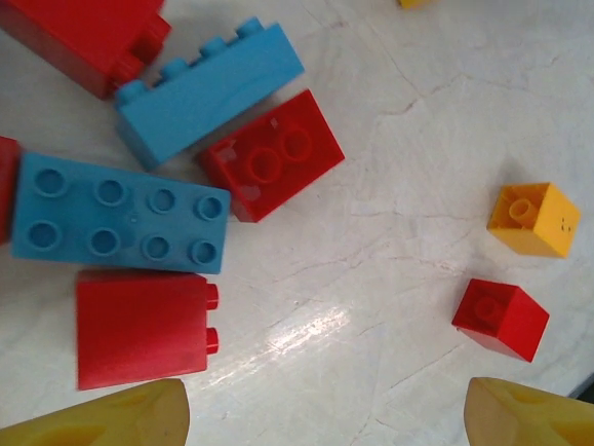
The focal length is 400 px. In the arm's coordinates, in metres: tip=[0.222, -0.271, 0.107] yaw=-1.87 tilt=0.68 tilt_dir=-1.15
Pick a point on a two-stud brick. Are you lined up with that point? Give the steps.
Two-stud brick: at (272, 166)
Going straight down, the gripper lands at: (212, 327)
Gap right in the picture ≈ 0.017 m
Gap up in the picture ≈ 0.065 m
Picture right, in the arm's axes = (cos(yaw), sin(yaw)) = (cos(-1.87), sin(-1.87)) = (-0.295, -0.956)
Picture up, in the arm's axes = (-sin(yaw), cos(yaw)) = (0.956, -0.295)
Move = gap right · picture right + gap up · picture up = 0.017 · (-0.295, -0.956) + 0.065 · (0.956, -0.295) = (0.057, -0.035) m
New position = tip + move = (0.222, -0.271) + (0.057, -0.035) = (0.279, -0.306) m
Distance to move = √(0.057² + (-0.035)²) = 0.067 m
Lined up (within 0.02 m)? 0.067 ≥ 0.02, so no
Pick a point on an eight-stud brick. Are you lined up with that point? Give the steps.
Eight-stud brick: at (117, 214)
Going straight down, the gripper lands at: (212, 327)
Gap right in the picture ≈ -0.037 m
Gap up in the picture ≈ 0.046 m
Picture right, in the arm's axes = (cos(yaw), sin(yaw)) = (cos(-1.87), sin(-1.87)) = (-0.295, -0.956)
Picture up, in the arm's axes = (-sin(yaw), cos(yaw)) = (0.956, -0.295)
Move = gap right · picture right + gap up · picture up = -0.037 · (-0.295, -0.956) + 0.046 · (0.956, -0.295) = (0.055, 0.022) m
New position = tip + move = (0.222, -0.271) + (0.055, 0.022) = (0.277, -0.249) m
Distance to move = √(0.055² + 0.022²) = 0.059 m
Lined up (within 0.02 m)? 0.059 ≥ 0.02, so no
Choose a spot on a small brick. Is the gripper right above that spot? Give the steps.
Small brick: at (533, 218)
Going straight down, the gripper lands at: (212, 327)
Gap right in the picture ≈ 0.179 m
Gap up in the picture ≈ 0.049 m
Picture right, in the arm's axes = (cos(yaw), sin(yaw)) = (cos(-1.87), sin(-1.87)) = (-0.295, -0.956)
Picture up, in the arm's axes = (-sin(yaw), cos(yaw)) = (0.956, -0.295)
Move = gap right · picture right + gap up · picture up = 0.179 · (-0.295, -0.956) + 0.049 · (0.956, -0.295) = (-0.006, -0.186) m
New position = tip + move = (0.222, -0.271) + (-0.006, -0.186) = (0.216, -0.457) m
Distance to move = √((-0.006)² + (-0.186)²) = 0.186 m
Lined up (within 0.02 m)? 0.186 ≥ 0.02, so no
